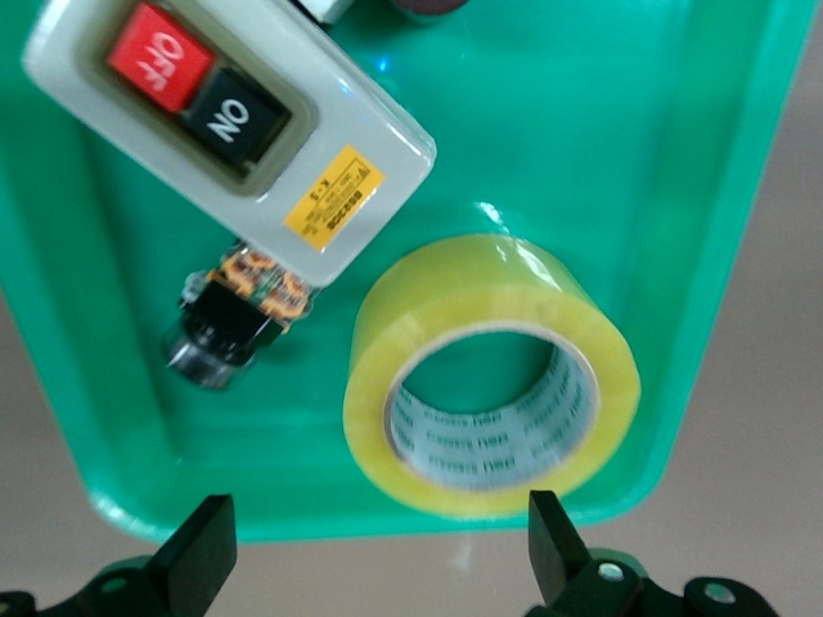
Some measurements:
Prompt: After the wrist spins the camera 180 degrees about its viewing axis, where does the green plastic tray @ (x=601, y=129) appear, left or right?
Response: left

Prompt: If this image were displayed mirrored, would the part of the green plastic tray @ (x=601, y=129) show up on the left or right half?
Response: left

